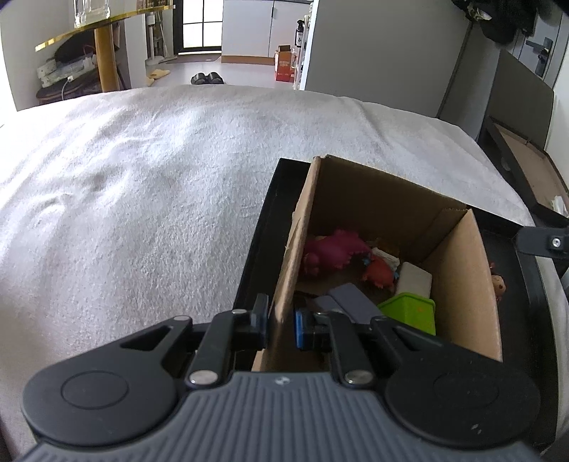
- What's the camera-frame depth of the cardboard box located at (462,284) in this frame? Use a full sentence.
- Seen from the camera, the cardboard box located at (462,284) lies at a depth of 0.185 meters.
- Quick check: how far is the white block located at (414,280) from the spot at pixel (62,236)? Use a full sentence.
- Going straight from the white block located at (414,280) to the spot at pixel (62,236) covers 0.407 meters.
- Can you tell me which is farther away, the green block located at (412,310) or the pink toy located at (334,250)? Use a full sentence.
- Depth comparison of the green block located at (412,310) and the pink toy located at (334,250): the farther is the pink toy.
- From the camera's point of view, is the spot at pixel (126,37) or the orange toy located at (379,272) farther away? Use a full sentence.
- When the orange toy located at (379,272) and the spot at pixel (126,37) are compared by camera distance, the farther is the spot at pixel (126,37).
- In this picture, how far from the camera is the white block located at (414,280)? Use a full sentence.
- In this image, the depth of the white block located at (414,280) is roughly 0.228 meters.
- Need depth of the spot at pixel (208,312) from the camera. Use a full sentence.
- From the lens, the spot at pixel (208,312) is about 0.218 meters away.
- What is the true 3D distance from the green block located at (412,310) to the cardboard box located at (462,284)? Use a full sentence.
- Measured point to point, the green block located at (412,310) and the cardboard box located at (462,284) are 0.057 meters apart.
